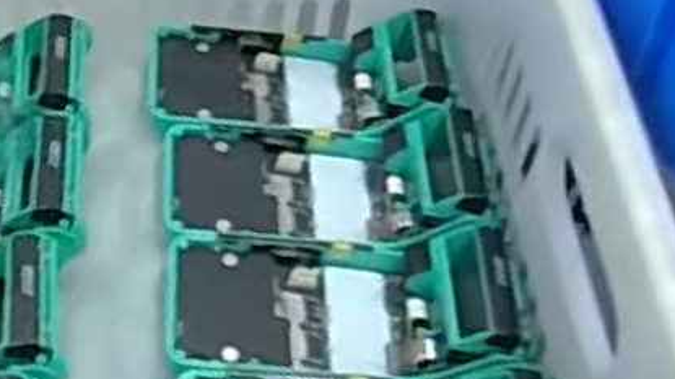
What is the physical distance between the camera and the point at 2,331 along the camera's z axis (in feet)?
1.679

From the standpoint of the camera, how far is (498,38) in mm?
608

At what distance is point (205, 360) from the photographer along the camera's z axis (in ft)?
1.747

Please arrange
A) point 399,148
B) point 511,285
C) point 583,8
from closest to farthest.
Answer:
point 583,8
point 511,285
point 399,148

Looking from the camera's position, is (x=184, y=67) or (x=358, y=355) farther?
(x=184, y=67)

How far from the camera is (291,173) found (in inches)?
24.61

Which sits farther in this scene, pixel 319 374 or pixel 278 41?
pixel 278 41

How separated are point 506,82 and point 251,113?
142mm

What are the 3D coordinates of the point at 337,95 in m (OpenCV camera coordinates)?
(0.000, -0.056, 0.677)

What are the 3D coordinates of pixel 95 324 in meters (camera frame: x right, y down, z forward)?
(-0.122, 0.068, 0.568)

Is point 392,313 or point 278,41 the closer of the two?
point 392,313

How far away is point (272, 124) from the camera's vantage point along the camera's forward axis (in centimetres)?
62.9

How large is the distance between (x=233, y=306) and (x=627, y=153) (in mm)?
205

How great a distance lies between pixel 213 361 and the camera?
533 mm

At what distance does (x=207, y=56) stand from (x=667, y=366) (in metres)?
0.343

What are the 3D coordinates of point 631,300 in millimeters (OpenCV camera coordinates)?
(111, 42, 440)

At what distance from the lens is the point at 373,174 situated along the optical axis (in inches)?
24.70

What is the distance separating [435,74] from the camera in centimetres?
63.3

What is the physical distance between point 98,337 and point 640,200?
27.2 cm

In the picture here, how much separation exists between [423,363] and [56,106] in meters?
0.234

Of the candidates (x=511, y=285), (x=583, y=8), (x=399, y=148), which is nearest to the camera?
(x=583, y=8)

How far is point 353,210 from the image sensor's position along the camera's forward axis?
0.625 metres

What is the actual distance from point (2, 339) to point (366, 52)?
27.2 cm
